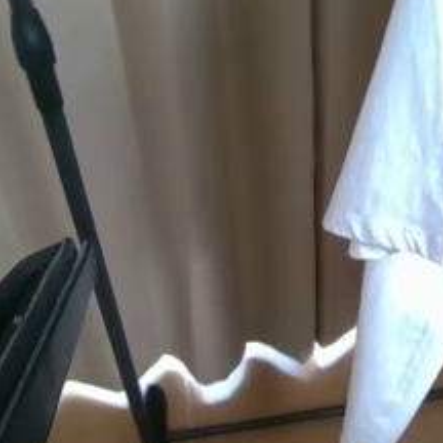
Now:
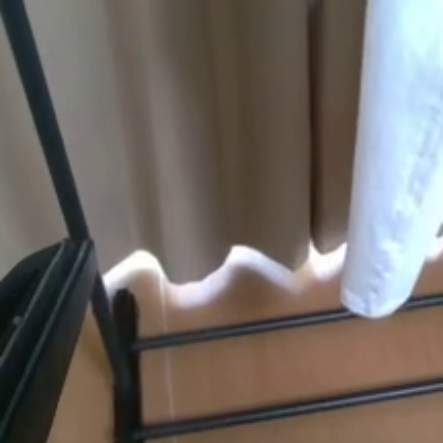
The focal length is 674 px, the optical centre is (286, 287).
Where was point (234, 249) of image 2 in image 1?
[249, 345]
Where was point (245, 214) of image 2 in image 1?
[258, 313]
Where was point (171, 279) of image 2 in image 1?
[197, 381]
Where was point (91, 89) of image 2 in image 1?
[133, 237]
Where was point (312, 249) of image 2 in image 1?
[316, 344]
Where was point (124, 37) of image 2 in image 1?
[161, 201]
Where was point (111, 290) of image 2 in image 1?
[145, 385]
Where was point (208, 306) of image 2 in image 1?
[228, 402]
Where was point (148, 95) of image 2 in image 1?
[181, 244]
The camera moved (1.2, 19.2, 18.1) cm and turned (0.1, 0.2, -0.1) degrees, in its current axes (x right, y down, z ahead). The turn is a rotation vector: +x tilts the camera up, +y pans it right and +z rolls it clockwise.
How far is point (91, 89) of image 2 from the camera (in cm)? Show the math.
In image 1: (133, 237)
Lens distortion: small
Corrected for the turn = (133, 237) rotated by (-0.1, -0.2, 0.1) degrees = (131, 238)
Parallax in y = 238 - 89 = 149 px
Pixels from centre = 238 - 287 = -49 px
Depth = (focal length × move down - pixels from centre × move ahead) / parallax = (674 × 19.2 - (-49) × 18.1) / 149 = (12940.8 - (-886.9)) / 149 = 13827.7 / 149 = 92.8 cm
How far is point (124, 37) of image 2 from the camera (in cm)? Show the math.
In image 1: (161, 201)
Lens distortion: small
Corrected for the turn = (161, 201) rotated by (-0.1, -0.2, 0.1) degrees = (159, 202)
Parallax in y = 202 - 37 = 165 px
Pixels from centre = 202 - 287 = -85 px
Depth = (focal length × move down - pixels from centre × move ahead) / parallax = (674 × 19.2 - (-85) × 18.1) / 165 = (12940.8 - (-1538.5)) / 165 = 14479.3 / 165 = 87.8 cm
